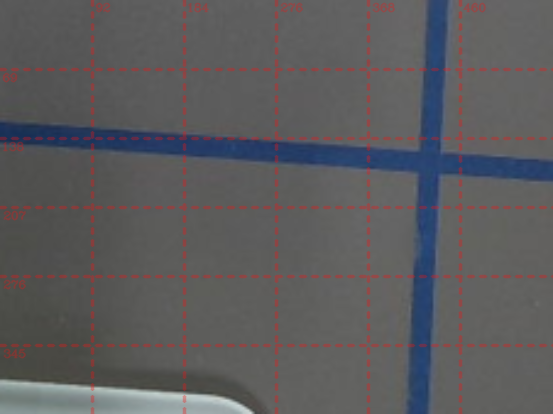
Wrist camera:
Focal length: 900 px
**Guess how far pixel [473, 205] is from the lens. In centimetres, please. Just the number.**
43.7

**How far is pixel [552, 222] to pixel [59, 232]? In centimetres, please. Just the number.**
23.1

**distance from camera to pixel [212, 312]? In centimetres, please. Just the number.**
41.9

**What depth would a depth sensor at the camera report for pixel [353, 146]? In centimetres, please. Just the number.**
43.2

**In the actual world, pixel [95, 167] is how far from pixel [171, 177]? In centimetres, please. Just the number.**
3.6

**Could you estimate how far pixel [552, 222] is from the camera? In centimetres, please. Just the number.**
44.0

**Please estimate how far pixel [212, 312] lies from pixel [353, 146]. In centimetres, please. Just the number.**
10.3

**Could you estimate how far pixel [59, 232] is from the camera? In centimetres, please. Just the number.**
41.4

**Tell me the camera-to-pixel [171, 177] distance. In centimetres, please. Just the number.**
42.1

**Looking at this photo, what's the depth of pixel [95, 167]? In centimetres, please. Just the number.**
41.8

